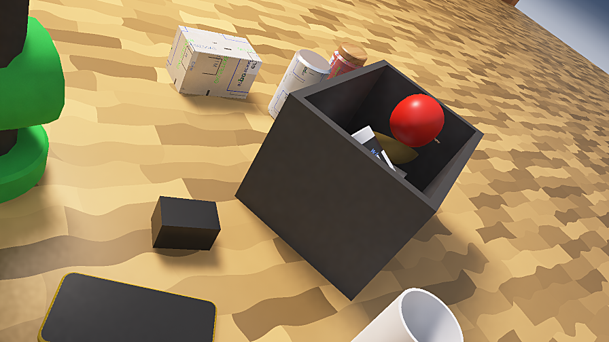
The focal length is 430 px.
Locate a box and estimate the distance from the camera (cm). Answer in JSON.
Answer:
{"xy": [212, 64], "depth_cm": 67.1}

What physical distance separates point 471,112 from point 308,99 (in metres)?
0.95

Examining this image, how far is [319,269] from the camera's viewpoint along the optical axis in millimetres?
539

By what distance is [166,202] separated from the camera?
459mm

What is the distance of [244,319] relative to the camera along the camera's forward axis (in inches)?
17.54

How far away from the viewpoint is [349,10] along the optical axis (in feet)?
4.93

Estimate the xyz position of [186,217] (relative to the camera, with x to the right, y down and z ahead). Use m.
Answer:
(-0.124, 0.049, 0.458)

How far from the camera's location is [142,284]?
422mm

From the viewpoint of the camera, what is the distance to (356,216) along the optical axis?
19.14 inches

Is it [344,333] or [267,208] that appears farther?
[267,208]

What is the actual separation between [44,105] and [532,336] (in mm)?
700

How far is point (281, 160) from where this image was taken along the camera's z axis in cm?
51.2

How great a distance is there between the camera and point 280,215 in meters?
0.54

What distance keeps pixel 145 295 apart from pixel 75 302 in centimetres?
5.9

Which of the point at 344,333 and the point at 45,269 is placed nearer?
the point at 45,269

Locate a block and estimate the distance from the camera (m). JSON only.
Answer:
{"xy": [184, 224], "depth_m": 0.450}

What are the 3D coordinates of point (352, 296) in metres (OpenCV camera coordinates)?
(0.058, 0.153, 0.528)

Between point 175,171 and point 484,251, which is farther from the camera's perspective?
point 484,251

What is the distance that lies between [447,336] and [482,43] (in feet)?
7.06
